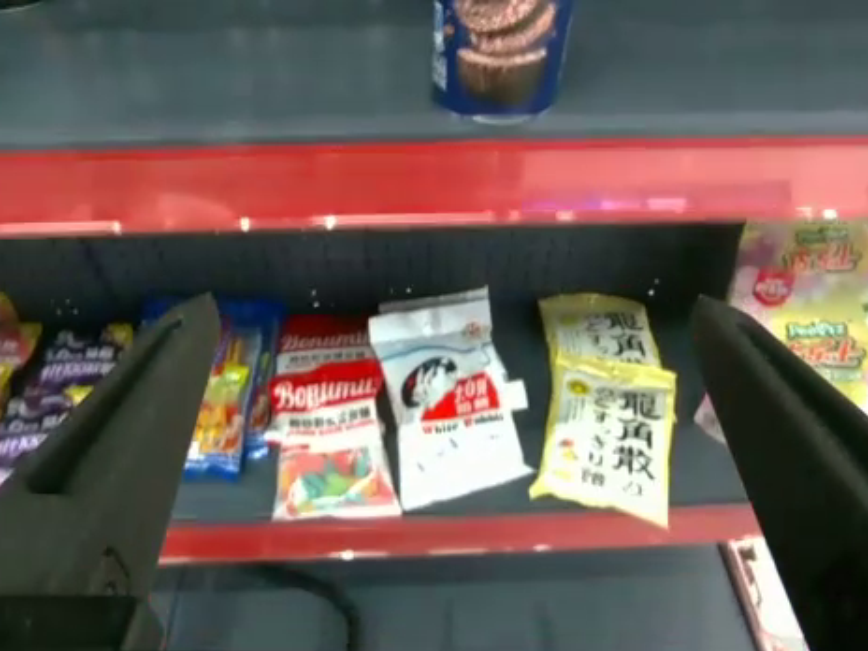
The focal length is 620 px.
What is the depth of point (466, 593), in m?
0.94
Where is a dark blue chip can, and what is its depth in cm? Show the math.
Pixel: (500, 47)
Opposite edges: (434, 59), (562, 59)
Size in the image = 562 - 434 = 128 px
True size ≈ 6.0 cm
Depth = focal length × true size / size in the image = 620 × 6.0 / 128 = 29.1 cm
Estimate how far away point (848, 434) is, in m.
0.09
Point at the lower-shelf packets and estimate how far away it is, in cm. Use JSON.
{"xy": [444, 403], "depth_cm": 64.4}
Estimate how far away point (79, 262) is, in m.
0.73
